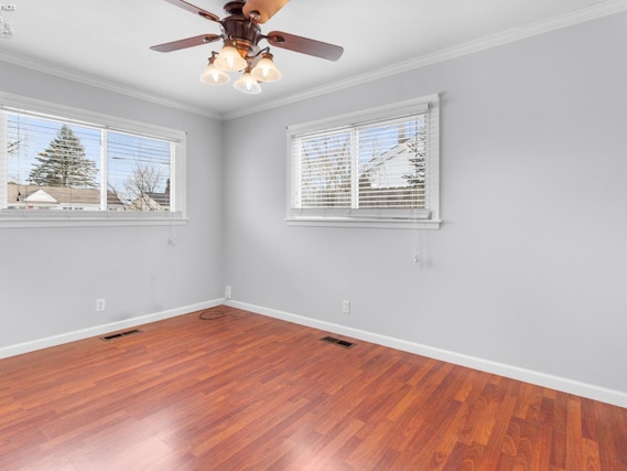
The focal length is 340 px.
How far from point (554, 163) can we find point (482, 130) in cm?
59

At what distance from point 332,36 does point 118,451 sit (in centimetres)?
304

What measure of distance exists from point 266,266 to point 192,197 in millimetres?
1307

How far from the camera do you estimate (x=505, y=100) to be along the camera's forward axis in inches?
103

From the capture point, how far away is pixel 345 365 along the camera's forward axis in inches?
113

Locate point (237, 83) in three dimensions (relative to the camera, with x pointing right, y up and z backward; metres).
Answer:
(-0.51, 1.03, -2.34)

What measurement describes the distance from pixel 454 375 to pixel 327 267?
5.29ft

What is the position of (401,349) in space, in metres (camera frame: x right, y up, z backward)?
(0.83, -1.06, -3.18)

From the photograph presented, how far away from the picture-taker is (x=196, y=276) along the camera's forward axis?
4.54 metres

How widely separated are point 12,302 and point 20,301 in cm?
5

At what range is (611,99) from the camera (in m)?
2.21

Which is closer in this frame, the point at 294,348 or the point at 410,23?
the point at 410,23

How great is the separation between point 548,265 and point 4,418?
3.70 m

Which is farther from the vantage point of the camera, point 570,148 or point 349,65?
point 349,65

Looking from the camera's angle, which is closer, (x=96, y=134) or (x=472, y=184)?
(x=472, y=184)

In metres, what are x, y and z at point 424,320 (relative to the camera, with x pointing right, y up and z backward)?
(1.01, -0.77, -3.05)

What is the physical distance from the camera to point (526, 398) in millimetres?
2307

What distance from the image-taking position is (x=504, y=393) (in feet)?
7.82

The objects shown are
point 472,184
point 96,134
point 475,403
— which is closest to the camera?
point 475,403

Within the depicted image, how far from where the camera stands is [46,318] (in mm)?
3309

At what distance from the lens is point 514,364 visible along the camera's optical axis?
2595 mm

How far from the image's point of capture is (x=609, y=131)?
7.25ft

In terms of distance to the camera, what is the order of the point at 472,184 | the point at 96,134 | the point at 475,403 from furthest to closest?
1. the point at 96,134
2. the point at 472,184
3. the point at 475,403
